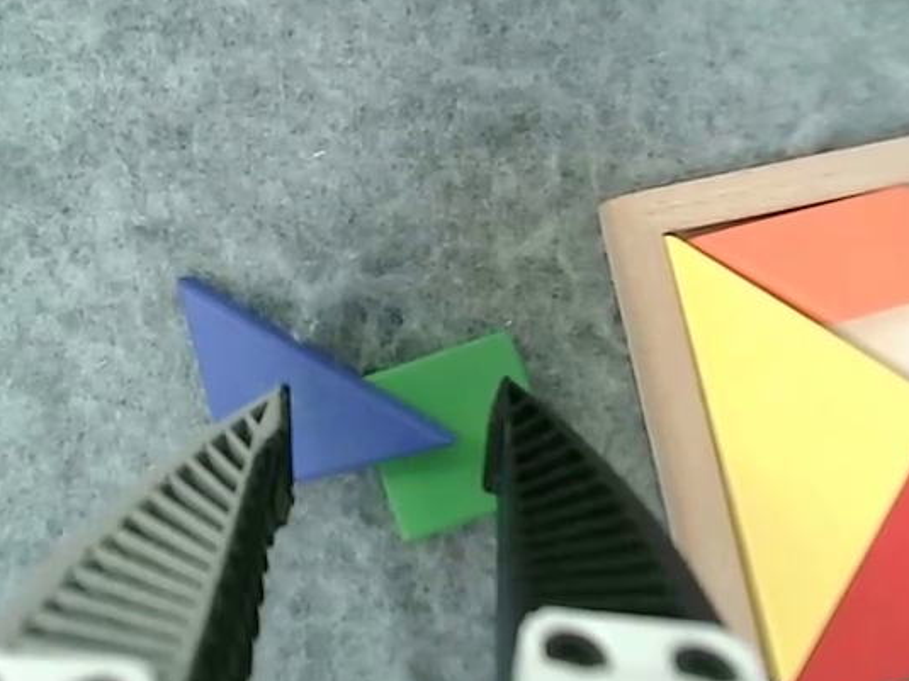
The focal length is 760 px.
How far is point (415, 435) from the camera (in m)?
0.151
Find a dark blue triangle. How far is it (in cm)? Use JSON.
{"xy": [350, 425], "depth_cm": 15.2}
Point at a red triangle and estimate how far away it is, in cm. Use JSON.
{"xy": [869, 647], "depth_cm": 15.9}
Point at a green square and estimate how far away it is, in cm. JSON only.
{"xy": [434, 486], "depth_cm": 16.0}
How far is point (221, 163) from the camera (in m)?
0.176
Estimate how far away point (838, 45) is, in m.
0.179
